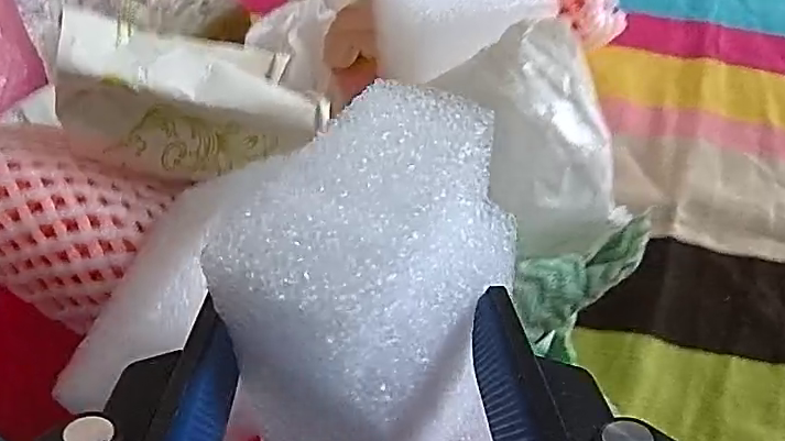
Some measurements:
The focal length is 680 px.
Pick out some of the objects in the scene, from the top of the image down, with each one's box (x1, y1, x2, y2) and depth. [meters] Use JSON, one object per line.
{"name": "white floral paper packaging", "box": [42, 8, 328, 181], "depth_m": 0.204}
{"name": "white plastic bag", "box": [432, 20, 629, 258], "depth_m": 0.185}
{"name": "green mesh cloth", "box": [512, 213, 650, 364], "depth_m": 0.176}

